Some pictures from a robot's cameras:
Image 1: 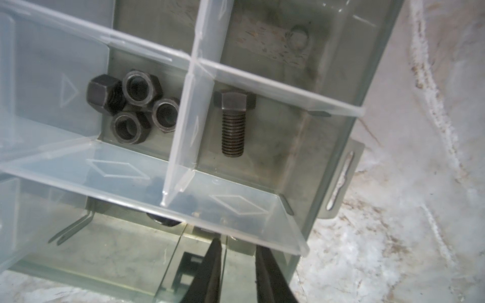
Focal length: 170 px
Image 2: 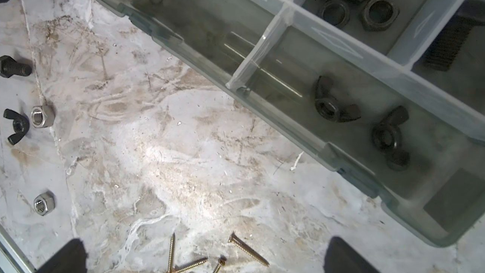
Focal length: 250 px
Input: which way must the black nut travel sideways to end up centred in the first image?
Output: Right
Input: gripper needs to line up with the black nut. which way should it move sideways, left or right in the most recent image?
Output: Right
